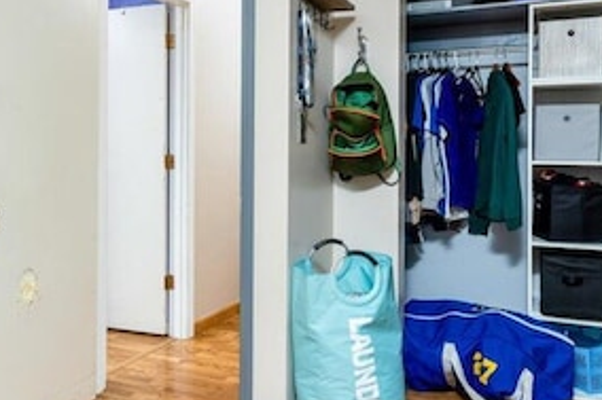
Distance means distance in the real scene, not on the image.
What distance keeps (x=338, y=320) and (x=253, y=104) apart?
35.6 inches

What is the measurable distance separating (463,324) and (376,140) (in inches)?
38.6

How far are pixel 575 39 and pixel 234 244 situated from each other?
247 centimetres

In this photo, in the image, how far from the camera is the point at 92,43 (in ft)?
8.44

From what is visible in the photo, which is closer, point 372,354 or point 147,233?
point 372,354

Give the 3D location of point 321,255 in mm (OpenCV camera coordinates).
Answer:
(79, 245, 2811)

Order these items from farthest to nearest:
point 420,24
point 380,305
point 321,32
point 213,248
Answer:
point 213,248 > point 420,24 > point 321,32 > point 380,305

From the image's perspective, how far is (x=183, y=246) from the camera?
3.65m

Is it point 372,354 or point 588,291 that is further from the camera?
point 588,291

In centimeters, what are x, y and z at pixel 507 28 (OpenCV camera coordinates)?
(108, -93, 326)

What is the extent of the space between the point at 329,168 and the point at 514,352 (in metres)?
1.14

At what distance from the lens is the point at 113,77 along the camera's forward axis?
368 centimetres

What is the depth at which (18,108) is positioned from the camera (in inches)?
84.9

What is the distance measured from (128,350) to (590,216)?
2.52 meters

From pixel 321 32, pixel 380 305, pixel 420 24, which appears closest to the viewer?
pixel 380 305

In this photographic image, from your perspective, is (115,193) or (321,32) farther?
(115,193)

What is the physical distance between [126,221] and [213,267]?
2.17 ft

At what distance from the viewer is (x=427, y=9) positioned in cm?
308

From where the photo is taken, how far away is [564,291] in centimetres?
289

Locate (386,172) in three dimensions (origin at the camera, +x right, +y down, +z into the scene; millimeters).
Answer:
(377, -135, 2785)

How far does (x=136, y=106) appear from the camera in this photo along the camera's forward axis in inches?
143

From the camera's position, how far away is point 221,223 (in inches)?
160

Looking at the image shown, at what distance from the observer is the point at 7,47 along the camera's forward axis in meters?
2.09
